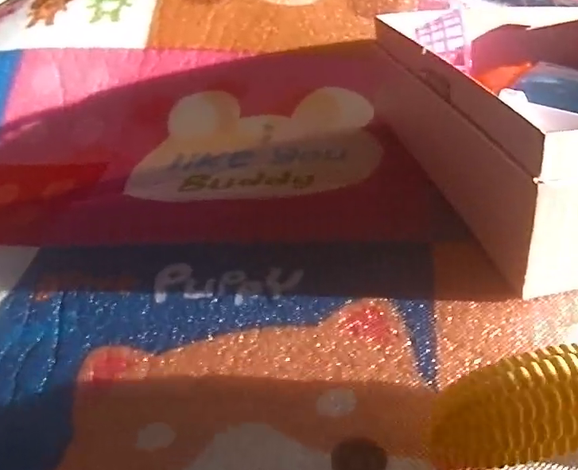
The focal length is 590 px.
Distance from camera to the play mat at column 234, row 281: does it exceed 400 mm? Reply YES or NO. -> NO
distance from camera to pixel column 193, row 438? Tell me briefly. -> I'd estimate 178 mm.
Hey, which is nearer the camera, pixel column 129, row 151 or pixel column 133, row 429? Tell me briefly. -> Pixel column 133, row 429 is nearer.
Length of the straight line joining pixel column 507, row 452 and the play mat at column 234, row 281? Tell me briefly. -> Straight line: 133 mm.
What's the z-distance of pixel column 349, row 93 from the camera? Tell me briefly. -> Roughly 390 mm from the viewpoint.
